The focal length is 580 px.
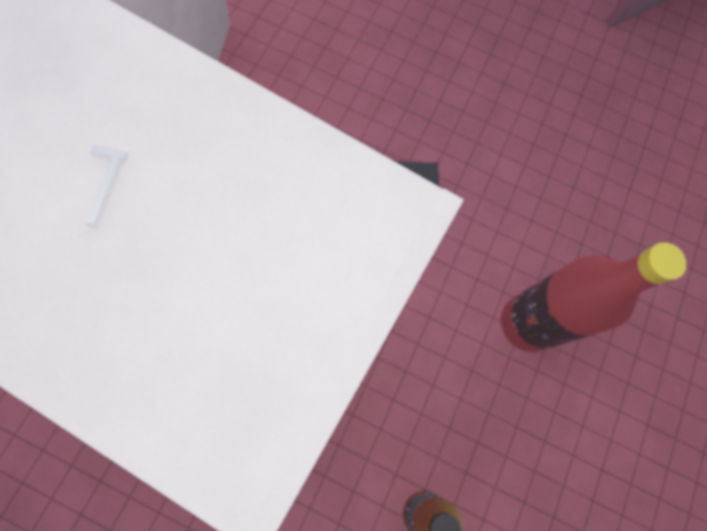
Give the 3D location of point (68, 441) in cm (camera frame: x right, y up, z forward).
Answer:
(-32.5, -19.9, 67.4)

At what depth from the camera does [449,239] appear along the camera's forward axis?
776mm

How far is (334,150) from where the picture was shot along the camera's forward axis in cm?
30.2

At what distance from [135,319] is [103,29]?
0.162 metres

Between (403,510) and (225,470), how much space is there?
48.0 cm

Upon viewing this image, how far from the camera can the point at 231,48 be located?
32.48 inches

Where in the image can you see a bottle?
[432,521]

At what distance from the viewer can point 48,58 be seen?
0.301 metres

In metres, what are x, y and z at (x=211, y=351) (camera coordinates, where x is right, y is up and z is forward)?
(-0.065, -0.039, 0.270)

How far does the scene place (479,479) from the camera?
0.701 meters

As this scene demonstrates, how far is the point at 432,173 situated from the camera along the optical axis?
752mm

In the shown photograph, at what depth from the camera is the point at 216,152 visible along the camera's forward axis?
29.6 centimetres

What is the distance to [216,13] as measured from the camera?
75.6 cm
